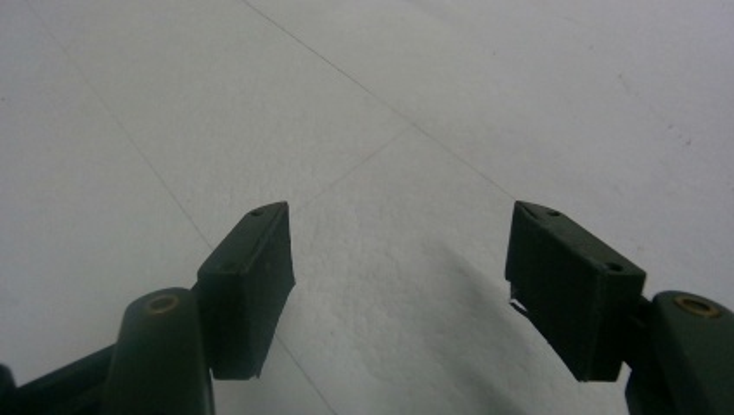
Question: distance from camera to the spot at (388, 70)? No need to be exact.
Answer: around 18cm

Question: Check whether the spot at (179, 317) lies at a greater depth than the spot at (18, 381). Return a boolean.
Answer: false

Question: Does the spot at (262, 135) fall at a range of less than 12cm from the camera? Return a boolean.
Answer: false

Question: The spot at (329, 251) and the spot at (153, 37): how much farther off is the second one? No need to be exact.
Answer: around 7cm

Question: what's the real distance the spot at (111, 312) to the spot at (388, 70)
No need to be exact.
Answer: around 15cm

